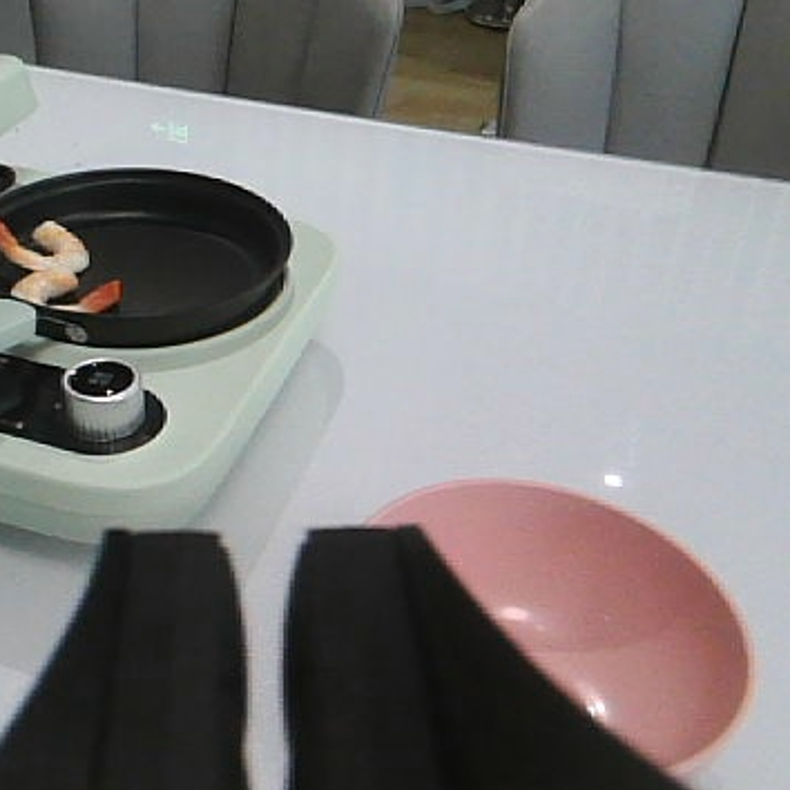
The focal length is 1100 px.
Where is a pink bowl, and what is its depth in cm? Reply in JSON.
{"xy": [583, 619], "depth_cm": 40.2}
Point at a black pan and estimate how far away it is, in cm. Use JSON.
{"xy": [139, 251], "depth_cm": 58.5}
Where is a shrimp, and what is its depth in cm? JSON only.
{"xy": [50, 257], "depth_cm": 55.0}
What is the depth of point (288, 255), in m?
0.532
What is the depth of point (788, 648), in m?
0.429
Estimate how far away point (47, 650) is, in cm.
41.6
